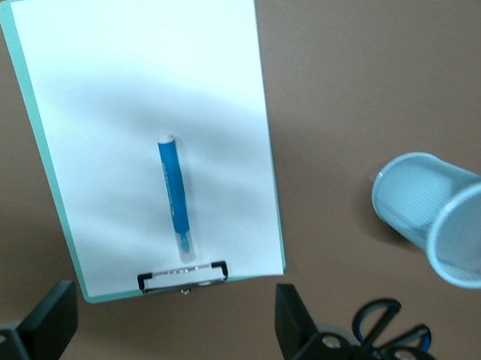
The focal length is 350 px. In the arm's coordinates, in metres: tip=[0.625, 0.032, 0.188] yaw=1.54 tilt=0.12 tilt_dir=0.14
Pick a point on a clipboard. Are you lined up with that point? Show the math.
Clipboard: at (129, 60)
Spot straight below the gripper: (185, 181)
Error right in the picture: about -0.048 m
Error up in the picture: about 0.116 m
Picture right, in the arm's axes = (cos(yaw), sin(yaw)) = (cos(1.54), sin(1.54)) = (0.031, 1.000)
Picture up, in the arm's axes = (-sin(yaw), cos(yaw)) = (-1.000, 0.031)
Move = error right * picture right + error up * picture up = -0.048 * (0.031, 1.000) + 0.116 * (-1.000, 0.031) = (-0.117, -0.044) m
New position = tip + move = (0.625, 0.032) + (-0.117, -0.044) = (0.508, -0.012) m
Distance to move = sqrt((-0.117)^2 + (-0.044)^2) = 0.125 m
Lined up (within 0.02 m)? 0.125 >= 0.02, so no
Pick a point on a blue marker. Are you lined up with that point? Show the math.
Blue marker: at (167, 146)
Spot straight below the gripper: (185, 181)
Error right in the picture: about -0.015 m
Error up in the picture: about 0.038 m
Picture right, in the arm's axes = (cos(yaw), sin(yaw)) = (cos(1.54), sin(1.54)) = (0.031, 1.000)
Picture up, in the arm's axes = (-sin(yaw), cos(yaw)) = (-1.000, 0.031)
Move = error right * picture right + error up * picture up = -0.015 * (0.031, 1.000) + 0.038 * (-1.000, 0.031) = (-0.038, -0.014) m
New position = tip + move = (0.625, 0.032) + (-0.038, -0.014) = (0.587, 0.018) m
Distance to move = sqrt((-0.038)^2 + (-0.014)^2) = 0.040 m
Lined up (within 0.02 m)? 0.040 >= 0.02, so no
